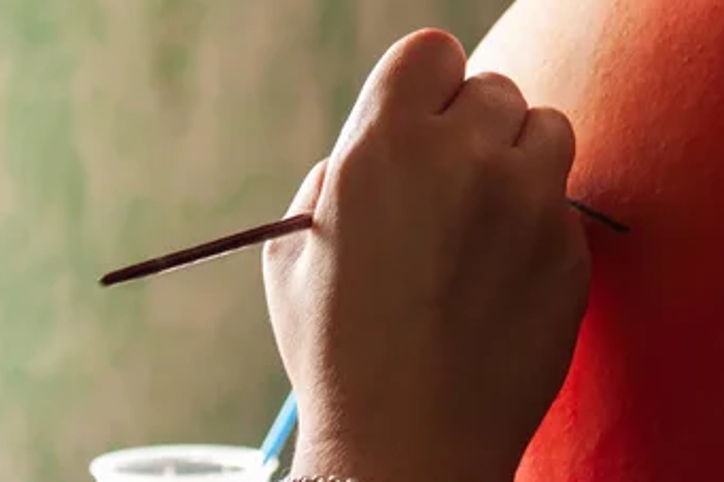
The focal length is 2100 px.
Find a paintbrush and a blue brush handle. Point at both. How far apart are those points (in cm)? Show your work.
Paintbrush: at (251, 241), depth ≈ 55.0 cm
Blue brush handle: at (270, 451), depth ≈ 69.3 cm
Offset across the image ≈ 7.8 cm
Depth offset = 69.3 - 55.0 = 14.3 cm
Distance = √(offset across the image² + depth offset²) = √(7.8² + 14.3²) = 16.3 cm
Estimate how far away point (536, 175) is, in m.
0.546
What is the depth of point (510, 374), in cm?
54.0
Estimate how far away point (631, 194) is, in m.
0.556
